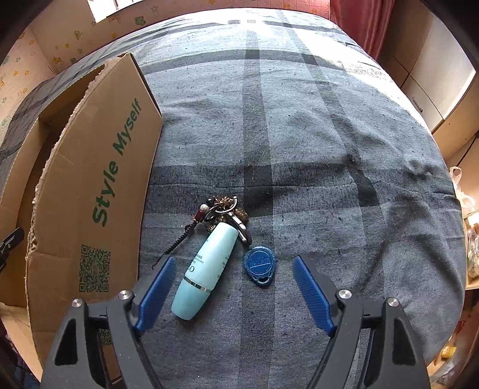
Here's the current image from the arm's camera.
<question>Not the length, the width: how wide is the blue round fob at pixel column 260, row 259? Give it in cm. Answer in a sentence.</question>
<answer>Side to side, the width of the blue round fob at pixel column 260, row 259 is about 2.7 centimetres.</answer>
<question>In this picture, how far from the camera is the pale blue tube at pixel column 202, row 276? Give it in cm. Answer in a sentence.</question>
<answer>The pale blue tube at pixel column 202, row 276 has a depth from the camera of 13.4 centimetres.</answer>
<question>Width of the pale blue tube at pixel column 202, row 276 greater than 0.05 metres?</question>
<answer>Nope.</answer>
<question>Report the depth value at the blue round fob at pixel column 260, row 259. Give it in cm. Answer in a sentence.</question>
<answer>Looking through the camera, the blue round fob at pixel column 260, row 259 is about 15.1 centimetres away.</answer>
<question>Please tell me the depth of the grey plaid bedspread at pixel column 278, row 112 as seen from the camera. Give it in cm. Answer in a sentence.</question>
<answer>Along the camera's viewing axis, the grey plaid bedspread at pixel column 278, row 112 is 20.4 centimetres out.</answer>
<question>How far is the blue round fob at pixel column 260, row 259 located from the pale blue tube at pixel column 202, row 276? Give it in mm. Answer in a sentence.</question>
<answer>Taking depth into account, the blue round fob at pixel column 260, row 259 and the pale blue tube at pixel column 202, row 276 are 50 millimetres apart.</answer>
